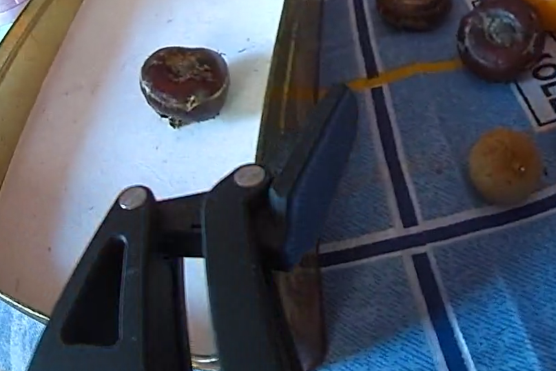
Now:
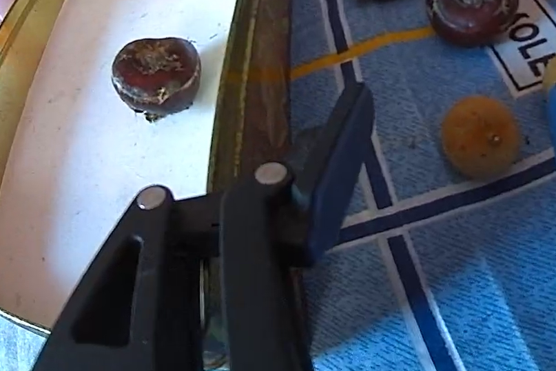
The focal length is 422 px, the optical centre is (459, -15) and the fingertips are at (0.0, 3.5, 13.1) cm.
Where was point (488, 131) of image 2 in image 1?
[514, 161]
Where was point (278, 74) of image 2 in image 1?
[308, 94]
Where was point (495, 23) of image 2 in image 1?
[521, 62]
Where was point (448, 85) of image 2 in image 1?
[474, 116]
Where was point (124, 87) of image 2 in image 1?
[153, 92]
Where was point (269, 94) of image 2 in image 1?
[302, 114]
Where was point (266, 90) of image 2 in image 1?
[299, 110]
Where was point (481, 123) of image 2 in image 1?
[508, 153]
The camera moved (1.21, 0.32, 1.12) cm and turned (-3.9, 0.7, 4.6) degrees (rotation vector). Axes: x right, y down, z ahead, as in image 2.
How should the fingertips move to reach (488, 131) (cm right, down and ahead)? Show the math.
In image 1: (514, 161)
Lens distortion: too large to triangulate
Estimated depth ~ 12.3 cm
Right of the camera ~ 0.9 cm
Down from the camera ~ 4.4 cm
From the fingertips = (right, down, depth) - fingertips = (0.9, 4.4, 12.3) - (0.0, 3.5, 13.1) = (0.9, 0.9, -0.8) cm
Is that point where the fingertips would close? yes
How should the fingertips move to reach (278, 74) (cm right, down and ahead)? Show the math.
In image 1: (308, 94)
Lens distortion: too large to triangulate
Estimated depth ~ 15.8 cm
Right of the camera ~ -7.4 cm
Down from the camera ~ 3.6 cm
From the fingertips = (right, down, depth) - fingertips = (-7.4, 3.6, 15.8) - (0.0, 3.5, 13.1) = (-7.4, 0.1, 2.7) cm
Is that point where the fingertips would close? no
